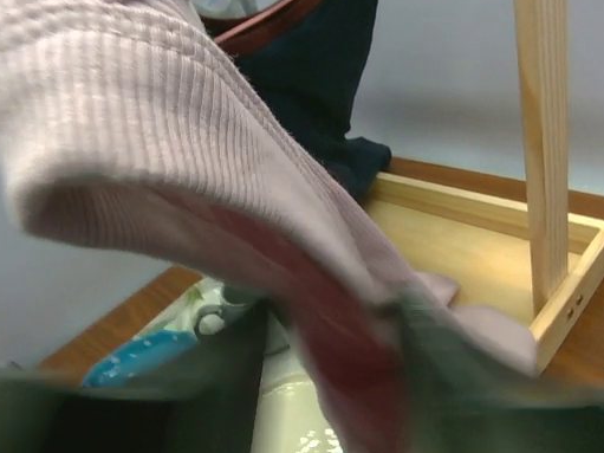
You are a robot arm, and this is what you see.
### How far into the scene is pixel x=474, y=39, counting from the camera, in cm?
approximately 67.0 cm

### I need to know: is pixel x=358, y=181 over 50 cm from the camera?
yes

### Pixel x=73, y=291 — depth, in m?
approximately 0.777 m

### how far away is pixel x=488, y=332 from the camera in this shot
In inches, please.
approximately 18.9 in

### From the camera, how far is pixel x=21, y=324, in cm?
approximately 74.0 cm

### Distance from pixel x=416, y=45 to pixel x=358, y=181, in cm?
approximately 24.6 cm

